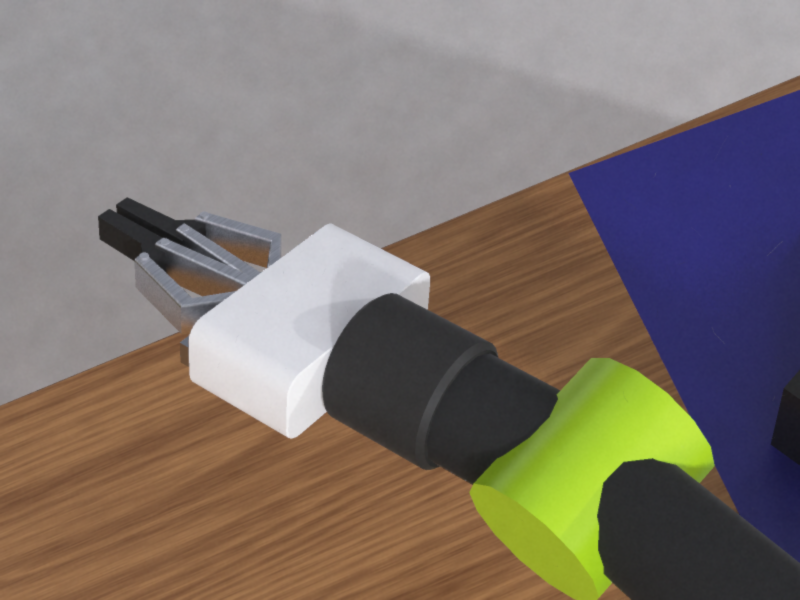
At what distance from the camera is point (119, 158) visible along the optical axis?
2.243 meters

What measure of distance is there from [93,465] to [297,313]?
27.5cm

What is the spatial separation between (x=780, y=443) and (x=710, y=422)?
0.142 feet

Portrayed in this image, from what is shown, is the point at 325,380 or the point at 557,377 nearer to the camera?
the point at 325,380

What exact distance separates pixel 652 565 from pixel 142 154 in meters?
1.633

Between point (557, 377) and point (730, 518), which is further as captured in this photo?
point (557, 377)

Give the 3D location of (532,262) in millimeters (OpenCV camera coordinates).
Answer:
(82, -23, 1067)

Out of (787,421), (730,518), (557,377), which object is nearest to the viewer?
(730,518)

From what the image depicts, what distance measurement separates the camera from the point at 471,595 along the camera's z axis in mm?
967

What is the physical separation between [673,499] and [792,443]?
28.3cm

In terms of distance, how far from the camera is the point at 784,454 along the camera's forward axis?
990 mm

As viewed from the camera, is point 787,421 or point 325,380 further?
point 787,421

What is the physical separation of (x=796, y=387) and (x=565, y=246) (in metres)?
0.198

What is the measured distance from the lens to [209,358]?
0.798m

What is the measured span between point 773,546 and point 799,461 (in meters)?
0.297

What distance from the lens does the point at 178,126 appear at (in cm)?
226.0

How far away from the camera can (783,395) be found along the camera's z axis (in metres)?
0.935

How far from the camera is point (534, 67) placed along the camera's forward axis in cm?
225.2

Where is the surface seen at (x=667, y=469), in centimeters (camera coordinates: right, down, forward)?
(11.3, 7.2, 72.7)

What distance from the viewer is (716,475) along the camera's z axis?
0.988m

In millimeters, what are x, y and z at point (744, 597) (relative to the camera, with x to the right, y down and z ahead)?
(135, 116, 670)

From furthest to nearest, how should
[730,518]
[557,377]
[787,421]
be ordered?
[557,377] > [787,421] > [730,518]

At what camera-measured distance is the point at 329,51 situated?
90.40 inches
